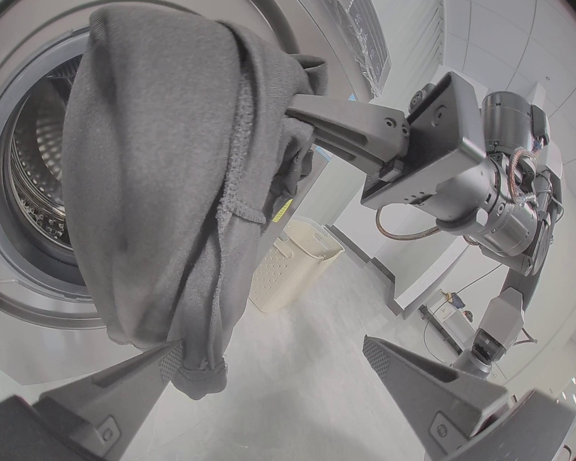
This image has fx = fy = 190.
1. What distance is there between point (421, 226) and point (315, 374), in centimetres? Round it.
Looks like 229 centimetres.
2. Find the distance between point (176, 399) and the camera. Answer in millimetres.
I'd say 314 millimetres.
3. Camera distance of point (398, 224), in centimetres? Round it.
I'd say 221 centimetres.
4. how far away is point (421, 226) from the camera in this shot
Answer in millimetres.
About 2153 millimetres.
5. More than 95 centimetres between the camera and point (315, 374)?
No
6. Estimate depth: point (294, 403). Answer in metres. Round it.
About 0.48 metres from the camera.
